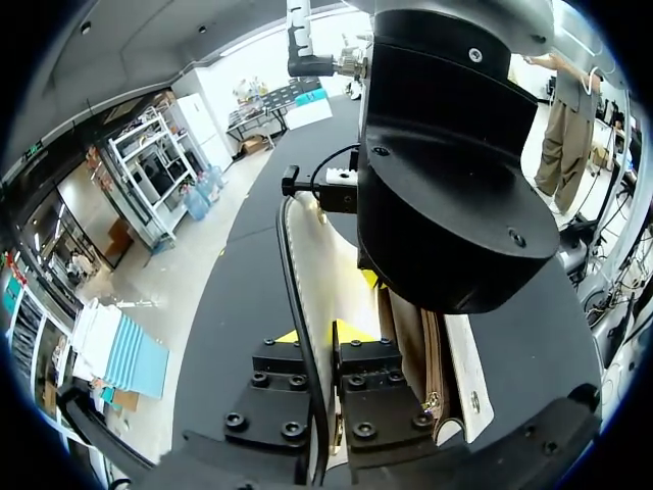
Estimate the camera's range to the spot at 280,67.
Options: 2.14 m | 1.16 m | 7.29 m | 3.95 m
3.95 m
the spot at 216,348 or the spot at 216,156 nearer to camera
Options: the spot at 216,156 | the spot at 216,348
the spot at 216,348
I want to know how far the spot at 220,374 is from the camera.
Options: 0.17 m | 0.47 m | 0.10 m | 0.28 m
0.28 m
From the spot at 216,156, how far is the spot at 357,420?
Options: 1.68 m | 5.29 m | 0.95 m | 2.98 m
5.29 m
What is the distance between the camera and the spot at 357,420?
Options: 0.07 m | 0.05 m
0.05 m
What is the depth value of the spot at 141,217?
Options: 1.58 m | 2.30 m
2.30 m
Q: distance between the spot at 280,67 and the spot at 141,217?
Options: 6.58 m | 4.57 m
4.57 m
